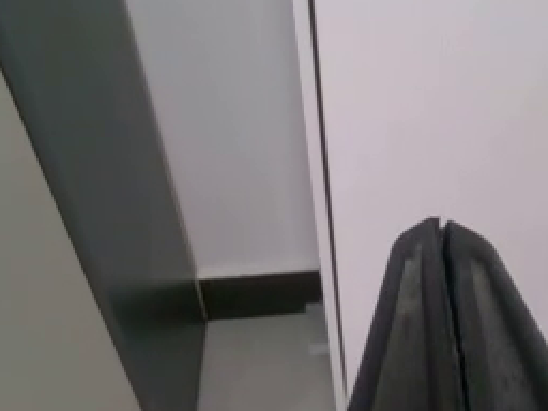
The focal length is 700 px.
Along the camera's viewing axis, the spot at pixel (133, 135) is 66.7 cm out.
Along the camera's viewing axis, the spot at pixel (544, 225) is 50.4 cm out.
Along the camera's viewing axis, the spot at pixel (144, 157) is 69.4 cm out.
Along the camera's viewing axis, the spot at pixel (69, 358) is 59.2 cm out.
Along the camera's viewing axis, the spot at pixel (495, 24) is 40.9 cm out.
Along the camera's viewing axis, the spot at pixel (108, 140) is 59.3 cm out.
